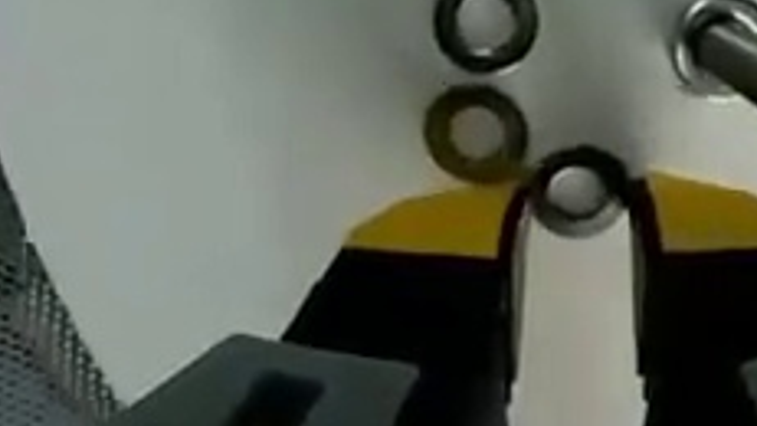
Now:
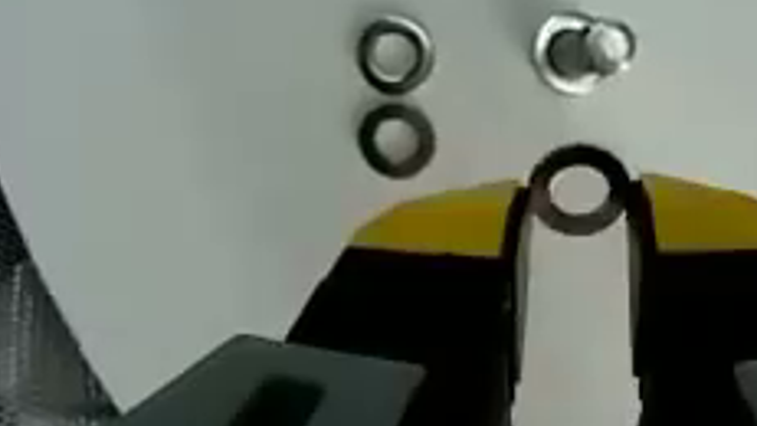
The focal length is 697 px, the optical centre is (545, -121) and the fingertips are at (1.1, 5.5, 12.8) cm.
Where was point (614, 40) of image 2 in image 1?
[753, 27]
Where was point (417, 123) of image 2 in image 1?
[505, 112]
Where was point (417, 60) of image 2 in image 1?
[514, 31]
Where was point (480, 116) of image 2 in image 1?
[579, 106]
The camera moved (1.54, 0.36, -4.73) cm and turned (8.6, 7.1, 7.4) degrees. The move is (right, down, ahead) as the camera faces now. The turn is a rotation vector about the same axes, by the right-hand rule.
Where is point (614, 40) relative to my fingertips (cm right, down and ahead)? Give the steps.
Match in image 1: (753, 27)
Lens distortion: too large to triangulate
Depth by eye ≈ 17.6 cm
Right of the camera = (x − centre x) × depth / focal length = (614 − 545) × 17.6 / 697 = 1.7 cm
Down from the camera = (y − centre y) × depth / focal length = (40 − (-121)) × 17.6 / 697 = 4.1 cm
From the fingertips = (right, down, depth) − fingertips = (1.7, 4.1, 17.6) − (1.1, 5.5, 12.8) = (0.6, -1.4, 4.8) cm
Would closing now pinch that exact spot? no
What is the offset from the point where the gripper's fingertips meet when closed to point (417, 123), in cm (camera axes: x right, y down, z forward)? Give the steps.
Match in image 1: (505, 112)
Lens distortion: large, but it has little effect on this depth
Without the rotation = (505, 112) rotated by (-8.6, -7.1, -7.4) degrees = (452, 249)
Shift in y = 249 − 123 = 126 px
Pixels from centre = 249 − (-121) = 370 px
Depth = (focal length × move down − pixels from centre × move ahead) / shift = (697 × 0.36 − 370 × (-4.73)) / 126 = (250.92 − (-1750.1)) / 126 = 2001.02 / 126 = 15.9 cm
Right of the camera ≈ -3.1 cm
Down from the camera ≈ 5.9 cm
From the fingertips = (right, down, depth) − fingertips = (-3.1, 5.9, 15.9) − (1.1, 5.5, 12.8) = (-4.2, 0.4, 3.1) cm
Would closing now pinch that exact spot? no
